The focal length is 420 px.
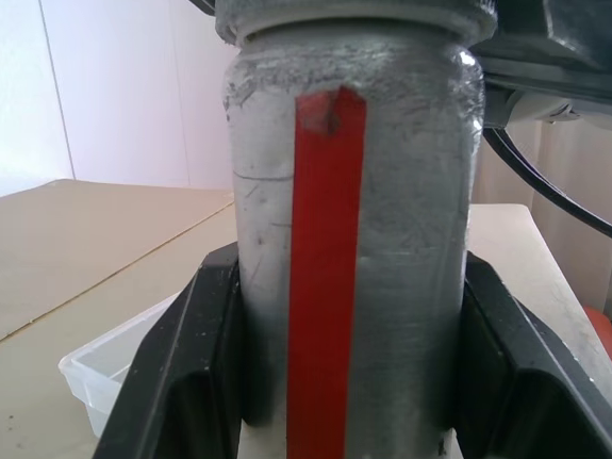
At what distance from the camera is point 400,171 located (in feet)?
0.19

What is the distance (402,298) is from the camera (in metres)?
0.06

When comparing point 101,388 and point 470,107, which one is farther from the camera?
point 101,388

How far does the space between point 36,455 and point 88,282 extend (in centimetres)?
20.6

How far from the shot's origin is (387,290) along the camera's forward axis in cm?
6.1

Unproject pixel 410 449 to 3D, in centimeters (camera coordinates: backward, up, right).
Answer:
(-6.9, -3.7, 1.7)

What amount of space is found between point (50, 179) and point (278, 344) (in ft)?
2.95

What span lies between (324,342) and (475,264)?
0.110 ft

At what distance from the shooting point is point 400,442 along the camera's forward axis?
0.07 meters

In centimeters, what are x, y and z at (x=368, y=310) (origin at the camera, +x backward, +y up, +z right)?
(-6.1, -1.2, 0.9)

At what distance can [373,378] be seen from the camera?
0.209 feet

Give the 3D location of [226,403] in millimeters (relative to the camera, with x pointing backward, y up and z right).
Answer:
(-61, -26, -12)

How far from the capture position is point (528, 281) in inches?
14.06

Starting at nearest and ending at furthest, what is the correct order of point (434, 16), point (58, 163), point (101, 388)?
1. point (434, 16)
2. point (101, 388)
3. point (58, 163)

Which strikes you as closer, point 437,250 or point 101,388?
point 437,250

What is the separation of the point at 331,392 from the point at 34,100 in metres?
0.90

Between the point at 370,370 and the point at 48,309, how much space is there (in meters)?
0.35

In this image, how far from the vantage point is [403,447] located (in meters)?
0.07

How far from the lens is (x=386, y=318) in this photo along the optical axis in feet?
0.20

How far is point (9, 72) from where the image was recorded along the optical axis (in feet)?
2.33

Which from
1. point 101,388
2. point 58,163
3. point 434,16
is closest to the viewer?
point 434,16

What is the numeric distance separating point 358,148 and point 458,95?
1.7 centimetres

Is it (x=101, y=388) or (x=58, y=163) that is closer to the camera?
(x=101, y=388)
